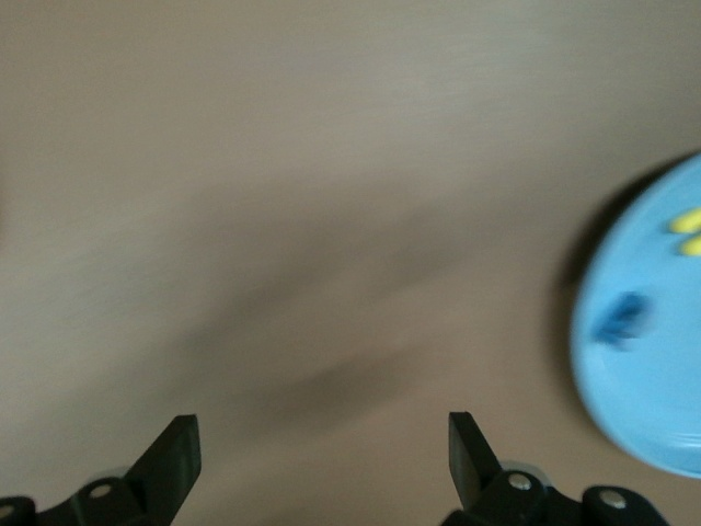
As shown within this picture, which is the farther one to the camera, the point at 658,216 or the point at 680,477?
the point at 680,477

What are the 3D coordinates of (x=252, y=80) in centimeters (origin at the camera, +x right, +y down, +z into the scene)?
(-5.2, -9.6, 21.9)

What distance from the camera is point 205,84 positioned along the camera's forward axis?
0.721 feet

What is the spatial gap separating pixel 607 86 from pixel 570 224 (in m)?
0.074

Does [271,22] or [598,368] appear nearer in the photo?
[271,22]

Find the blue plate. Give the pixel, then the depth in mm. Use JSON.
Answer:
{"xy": [657, 395], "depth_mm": 256}

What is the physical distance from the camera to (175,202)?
0.233 m

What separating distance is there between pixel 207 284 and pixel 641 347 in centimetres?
25.8

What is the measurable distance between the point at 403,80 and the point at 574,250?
0.440ft

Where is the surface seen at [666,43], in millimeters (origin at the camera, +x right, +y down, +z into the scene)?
(161, -114, 216)

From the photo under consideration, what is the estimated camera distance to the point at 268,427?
26.5cm

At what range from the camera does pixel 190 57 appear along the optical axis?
0.217 m

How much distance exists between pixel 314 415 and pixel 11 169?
8.71 inches

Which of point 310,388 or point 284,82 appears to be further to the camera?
point 310,388

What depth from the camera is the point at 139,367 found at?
0.255 metres

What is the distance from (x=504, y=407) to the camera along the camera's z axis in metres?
0.262

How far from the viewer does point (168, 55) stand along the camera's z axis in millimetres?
216

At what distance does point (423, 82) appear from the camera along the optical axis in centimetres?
22.0
